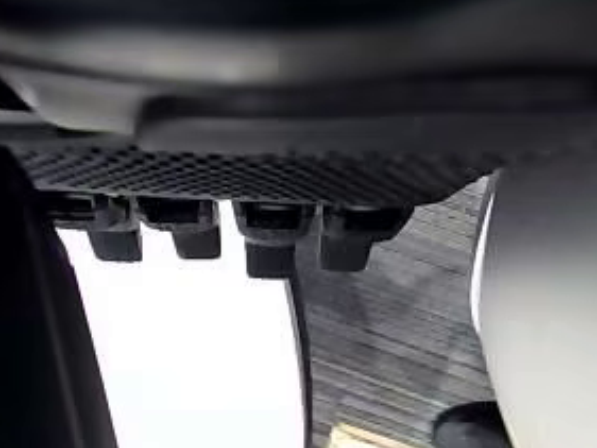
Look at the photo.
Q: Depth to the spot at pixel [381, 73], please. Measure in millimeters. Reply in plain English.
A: The spot at pixel [381, 73] appears at a camera distance of 58 mm.
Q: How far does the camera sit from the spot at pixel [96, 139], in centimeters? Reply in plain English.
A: In camera coordinates, the spot at pixel [96, 139] has a depth of 6.8 cm.
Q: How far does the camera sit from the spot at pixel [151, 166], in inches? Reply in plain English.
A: The depth of the spot at pixel [151, 166] is 3.0 in.
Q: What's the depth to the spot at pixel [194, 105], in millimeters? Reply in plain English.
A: From where the picture was taken, the spot at pixel [194, 105] is about 60 mm away.
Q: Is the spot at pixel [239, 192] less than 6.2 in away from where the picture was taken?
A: yes
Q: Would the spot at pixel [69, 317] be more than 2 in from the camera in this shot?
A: yes
